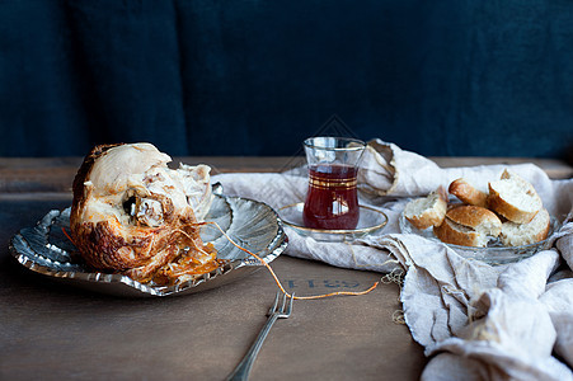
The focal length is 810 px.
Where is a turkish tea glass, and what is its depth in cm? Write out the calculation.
Position in the image: (332, 183)
Opposite edges: (329, 229), (334, 137)
Apparent span = sqrt((334 - 329)^2 + (229 - 137)^2) = 92 px
Physical span ≈ 9.5 cm
Depth = focal length * physical span / apparent span = 810 * 9.5 / 92 = 83.6 cm
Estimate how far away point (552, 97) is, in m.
1.193
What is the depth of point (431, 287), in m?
0.740
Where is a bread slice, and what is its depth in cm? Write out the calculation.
Position in the image: (469, 226)
Opposite edges: (433, 230), (501, 224)
Apparent span = sqrt((501 - 433)^2 + (230 - 224)^2) = 68 px
Physical span ≈ 6.7 cm
Depth = focal length * physical span / apparent span = 810 * 6.7 / 68 = 79.8 cm
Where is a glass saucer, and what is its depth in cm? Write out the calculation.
Position in the image: (334, 235)
Opposite edges: (282, 221), (383, 226)
Apparent span = sqrt((383 - 282)^2 + (226 - 221)^2) = 101 px
Physical span ≈ 11.0 cm
Depth = focal length * physical span / apparent span = 810 * 11.0 / 101 = 88.2 cm
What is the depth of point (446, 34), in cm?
117.3
